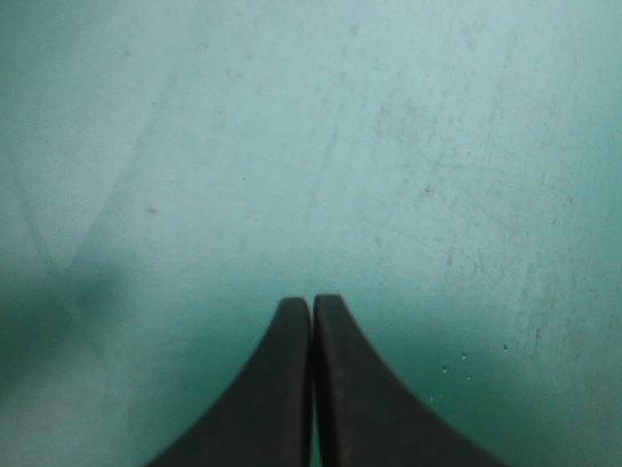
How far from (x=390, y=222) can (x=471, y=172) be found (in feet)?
0.196

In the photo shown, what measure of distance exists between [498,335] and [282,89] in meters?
0.167

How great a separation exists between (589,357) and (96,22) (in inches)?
12.32

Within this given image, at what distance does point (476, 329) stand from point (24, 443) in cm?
19.9

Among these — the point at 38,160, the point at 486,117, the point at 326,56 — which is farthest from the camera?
the point at 486,117

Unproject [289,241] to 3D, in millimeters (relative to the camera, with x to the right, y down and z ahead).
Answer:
(-8, 3, 220)

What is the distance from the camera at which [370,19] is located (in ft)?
0.796

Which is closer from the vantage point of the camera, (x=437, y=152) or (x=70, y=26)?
(x=70, y=26)

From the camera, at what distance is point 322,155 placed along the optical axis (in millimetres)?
229

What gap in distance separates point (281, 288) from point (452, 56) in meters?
0.145

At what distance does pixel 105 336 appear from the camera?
182 millimetres

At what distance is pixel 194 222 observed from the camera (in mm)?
197

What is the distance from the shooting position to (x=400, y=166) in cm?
25.3

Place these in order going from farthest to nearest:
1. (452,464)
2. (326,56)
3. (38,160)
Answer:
(326,56) → (38,160) → (452,464)

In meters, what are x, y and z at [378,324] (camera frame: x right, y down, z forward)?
(0.029, 0.039, 0.246)

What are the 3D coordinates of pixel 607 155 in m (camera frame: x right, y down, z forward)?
(0.184, -0.049, 0.352)

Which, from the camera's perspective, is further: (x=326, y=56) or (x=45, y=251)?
(x=326, y=56)

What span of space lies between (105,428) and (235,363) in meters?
0.047

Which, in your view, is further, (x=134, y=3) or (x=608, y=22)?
(x=608, y=22)

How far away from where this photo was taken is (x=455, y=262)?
0.274 metres

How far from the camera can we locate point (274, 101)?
21.5 centimetres

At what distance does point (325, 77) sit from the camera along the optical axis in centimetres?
22.9

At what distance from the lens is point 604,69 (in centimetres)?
35.1
